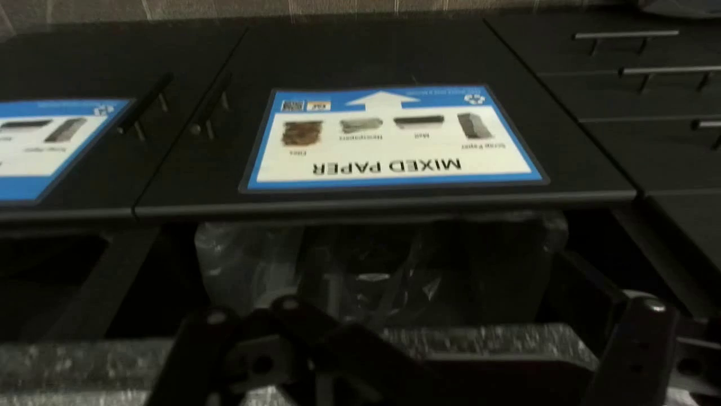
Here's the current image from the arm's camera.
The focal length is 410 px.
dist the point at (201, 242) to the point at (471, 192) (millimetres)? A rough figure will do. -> 267 millimetres
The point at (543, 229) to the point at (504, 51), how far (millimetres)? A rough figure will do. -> 359 millimetres
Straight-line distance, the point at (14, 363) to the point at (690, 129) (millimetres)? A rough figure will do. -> 625 millimetres
